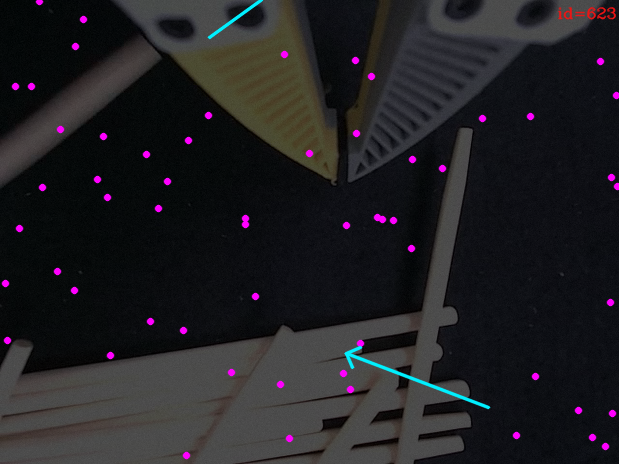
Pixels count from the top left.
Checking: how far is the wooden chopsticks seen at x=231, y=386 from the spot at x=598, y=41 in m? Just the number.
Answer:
0.157
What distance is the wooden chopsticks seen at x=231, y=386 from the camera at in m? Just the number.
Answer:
0.132
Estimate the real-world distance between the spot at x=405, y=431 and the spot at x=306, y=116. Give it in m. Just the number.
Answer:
0.098
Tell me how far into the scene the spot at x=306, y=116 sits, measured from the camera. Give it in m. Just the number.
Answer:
0.100
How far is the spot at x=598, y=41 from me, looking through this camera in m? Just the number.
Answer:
0.139
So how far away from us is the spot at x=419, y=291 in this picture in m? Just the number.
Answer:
0.140
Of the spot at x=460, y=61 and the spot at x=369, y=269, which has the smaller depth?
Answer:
spot at x=460, y=61
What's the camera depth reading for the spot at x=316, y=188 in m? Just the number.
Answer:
0.135
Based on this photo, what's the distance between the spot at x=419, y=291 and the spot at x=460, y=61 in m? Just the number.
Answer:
0.076
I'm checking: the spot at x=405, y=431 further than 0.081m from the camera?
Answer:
yes
